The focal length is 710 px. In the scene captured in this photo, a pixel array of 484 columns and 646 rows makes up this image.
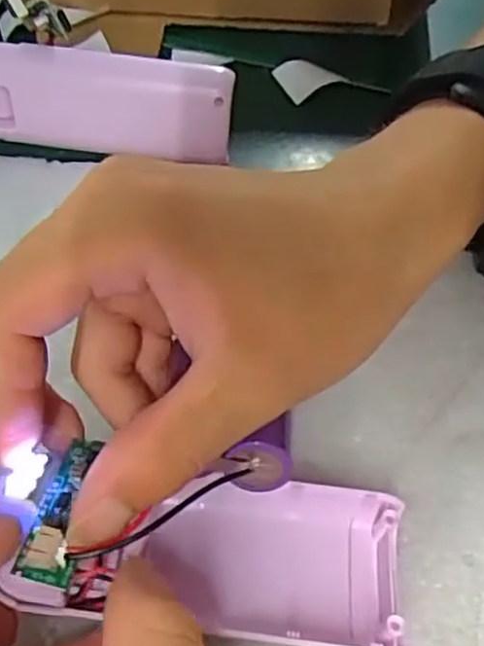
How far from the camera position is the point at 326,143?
1.059 feet

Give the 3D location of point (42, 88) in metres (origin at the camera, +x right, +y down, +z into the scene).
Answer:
(-0.079, -0.093, 0.283)

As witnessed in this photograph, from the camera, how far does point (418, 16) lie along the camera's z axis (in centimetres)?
35.7

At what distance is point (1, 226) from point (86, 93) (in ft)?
0.20

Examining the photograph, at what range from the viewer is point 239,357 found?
0.16 meters

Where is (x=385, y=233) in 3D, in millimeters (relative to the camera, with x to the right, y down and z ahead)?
(36, -23, 184)

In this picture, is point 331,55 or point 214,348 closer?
point 214,348

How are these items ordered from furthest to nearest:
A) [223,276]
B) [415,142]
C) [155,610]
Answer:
[415,142], [223,276], [155,610]

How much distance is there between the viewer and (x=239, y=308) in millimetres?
161

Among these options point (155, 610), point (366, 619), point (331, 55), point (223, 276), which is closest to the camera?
point (155, 610)

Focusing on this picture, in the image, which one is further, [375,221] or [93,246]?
[375,221]

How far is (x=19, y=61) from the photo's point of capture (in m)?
0.28

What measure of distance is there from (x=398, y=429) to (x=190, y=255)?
0.10m

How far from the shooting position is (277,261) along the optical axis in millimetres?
164

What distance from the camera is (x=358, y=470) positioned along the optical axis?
21.4 cm

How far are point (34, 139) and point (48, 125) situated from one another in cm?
1.2

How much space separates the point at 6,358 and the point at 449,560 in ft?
0.43

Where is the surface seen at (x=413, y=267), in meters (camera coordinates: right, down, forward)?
(0.044, -0.014, 0.189)

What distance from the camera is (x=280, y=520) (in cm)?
19.5

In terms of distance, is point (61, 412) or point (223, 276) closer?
point (223, 276)

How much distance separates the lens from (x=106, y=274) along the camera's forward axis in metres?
0.16

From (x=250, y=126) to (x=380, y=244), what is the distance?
0.535 ft

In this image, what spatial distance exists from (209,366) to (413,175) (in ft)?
0.27
